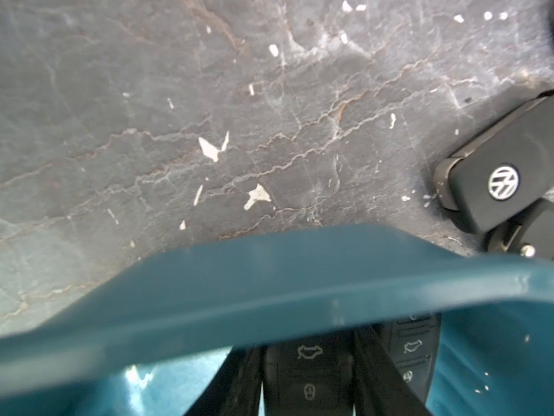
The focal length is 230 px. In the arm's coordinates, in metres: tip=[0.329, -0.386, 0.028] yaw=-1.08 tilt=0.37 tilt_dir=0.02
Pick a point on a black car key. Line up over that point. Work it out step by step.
Black car key: at (310, 391)
Going straight down, the gripper lands at: (307, 331)
Offset right in the image ≈ -0.004 m
Offset up in the image ≈ -0.003 m
Image right, in the arm's axes = (cos(yaw), sin(yaw)) = (cos(-1.08), sin(-1.08)) = (0.471, -0.882)
Image up, in the arm's axes = (-sin(yaw), cos(yaw)) = (0.882, 0.471)
Move = offset right × image right + offset up × image up = -0.004 × (0.471, -0.882) + (-0.003) × (0.882, 0.471) = (-0.005, 0.002) m
Target = tip + move = (0.329, -0.386) + (-0.005, 0.002) = (0.324, -0.384) m
Distance to move = √((-0.005)² + 0.002²) = 0.005 m
Lined up to begin with (within 0.02 m)? 0.005 < 0.02, so yes
